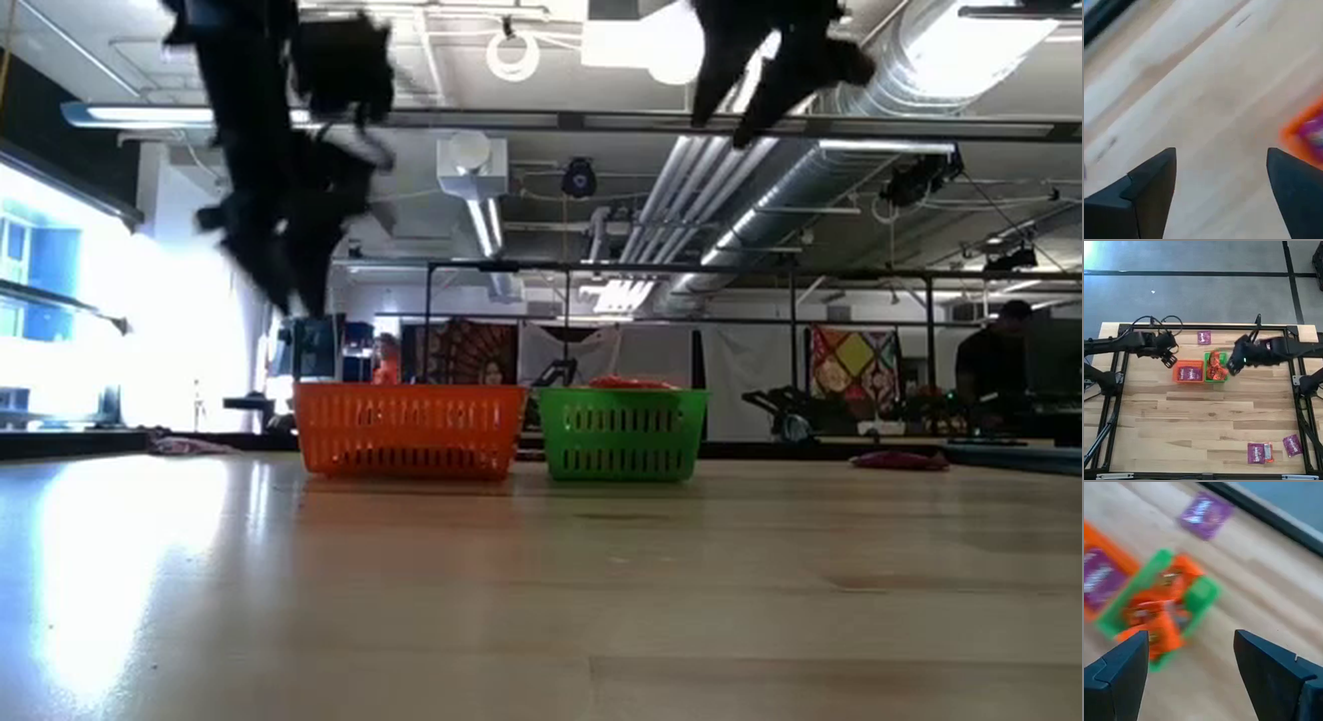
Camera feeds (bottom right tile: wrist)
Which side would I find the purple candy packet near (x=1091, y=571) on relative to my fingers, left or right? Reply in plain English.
The lateral correction needed for the purple candy packet near (x=1091, y=571) is to the left.
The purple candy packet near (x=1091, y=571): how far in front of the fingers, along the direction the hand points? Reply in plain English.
For the fingertips to be even with the purple candy packet near (x=1091, y=571), the arm must advance 26.2cm.
